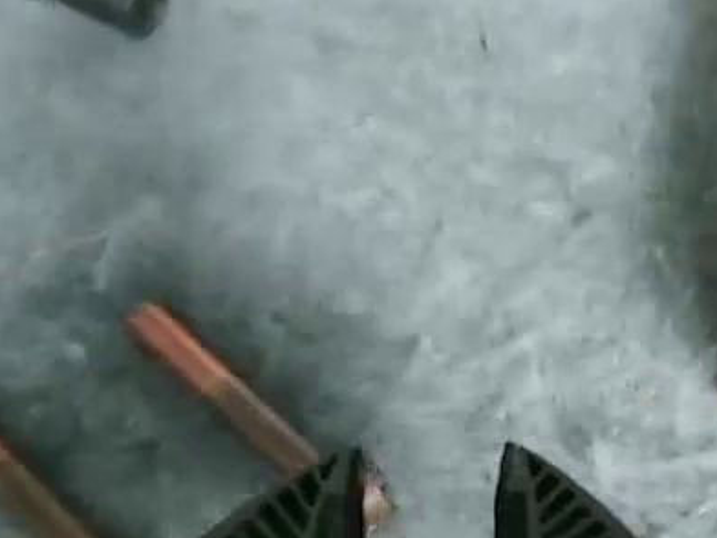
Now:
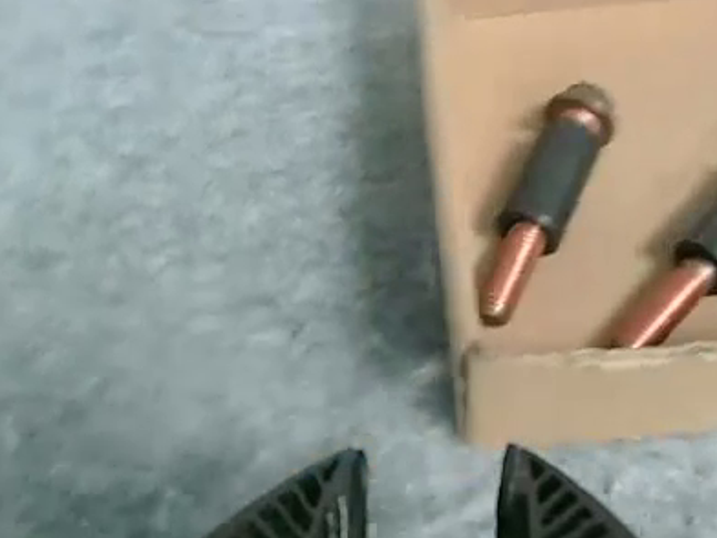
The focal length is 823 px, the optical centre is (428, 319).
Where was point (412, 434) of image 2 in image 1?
[668, 364]
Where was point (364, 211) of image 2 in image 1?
[678, 104]
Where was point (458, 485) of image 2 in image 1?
[698, 430]
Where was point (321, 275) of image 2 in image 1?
[612, 161]
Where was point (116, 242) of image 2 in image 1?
[411, 51]
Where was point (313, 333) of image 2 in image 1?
[593, 224]
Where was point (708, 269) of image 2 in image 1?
out of view
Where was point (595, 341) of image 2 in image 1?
out of view
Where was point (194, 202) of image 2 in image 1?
[500, 31]
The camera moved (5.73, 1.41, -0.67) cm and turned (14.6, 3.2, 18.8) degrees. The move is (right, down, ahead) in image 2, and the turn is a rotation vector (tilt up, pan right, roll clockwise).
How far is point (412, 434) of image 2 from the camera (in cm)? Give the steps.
In image 1: (668, 364)
Lens distortion: small
With the camera's turn undone = (668, 364) rotated by (-14.6, -3.2, -18.8) degrees = (663, 500)
Disparity in x = 663 - 412 = 251 px
Pixels from centre = 663 - 428 = 235 px
Depth = (focal length * move right - pixels from centre * move ahead) / disparity = (823 * 5.73 - 235 * (-0.67)) / 251 = (4715.79 - (-157.45)) / 251 = 4873.24 / 251 = 19.4 cm
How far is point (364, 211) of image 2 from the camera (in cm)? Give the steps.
In image 1: (678, 104)
Lens distortion: small
With the camera's turn undone = (678, 104) rotated by (-14.6, -3.2, -18.8) degrees = (575, 259)
Disparity in x = 575 - 364 = 211 px
Pixels from centre = 575 - 428 = 147 px
Depth = (focal length * move right - pixels from centre * move ahead) / disparity = (823 * 5.73 - 147 * (-0.67)) / 211 = (4715.79 - (-98.49)) / 211 = 4814.28 / 211 = 22.8 cm
